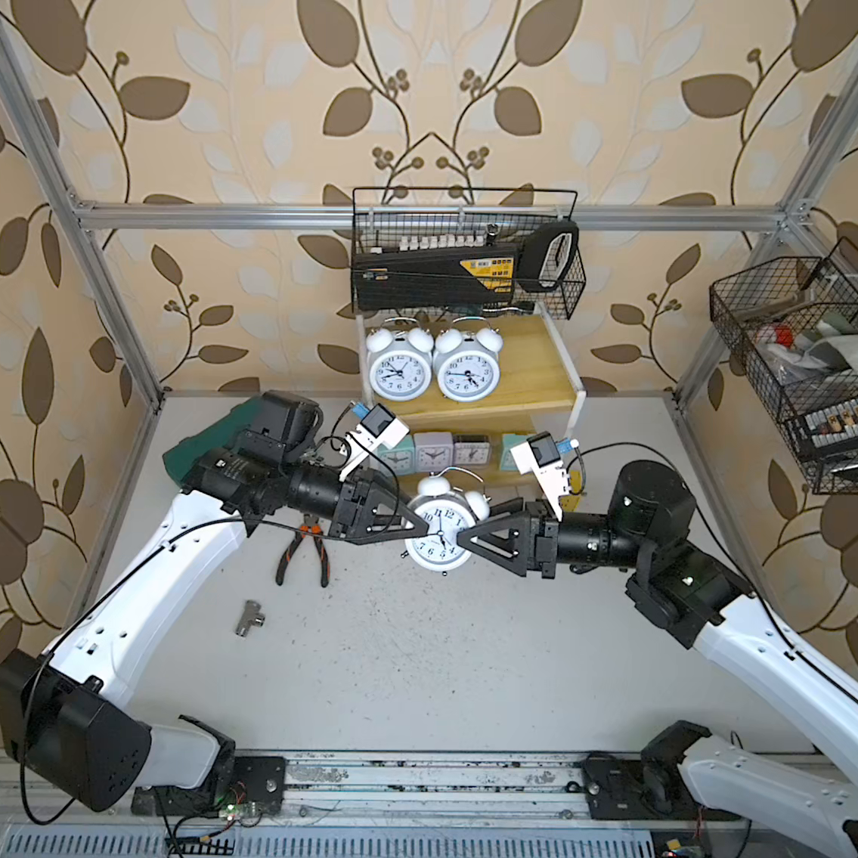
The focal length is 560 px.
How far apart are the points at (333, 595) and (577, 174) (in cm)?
79.5
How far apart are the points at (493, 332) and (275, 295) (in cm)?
52.5
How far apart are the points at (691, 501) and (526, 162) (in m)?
0.626
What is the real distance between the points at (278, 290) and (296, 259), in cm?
7.8
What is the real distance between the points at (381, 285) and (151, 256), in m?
0.457
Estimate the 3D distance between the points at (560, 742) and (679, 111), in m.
0.935
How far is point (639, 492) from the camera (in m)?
0.524
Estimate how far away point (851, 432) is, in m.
0.689
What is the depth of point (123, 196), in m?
0.930
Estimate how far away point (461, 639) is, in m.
0.890
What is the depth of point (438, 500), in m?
0.611
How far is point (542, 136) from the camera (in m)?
0.851
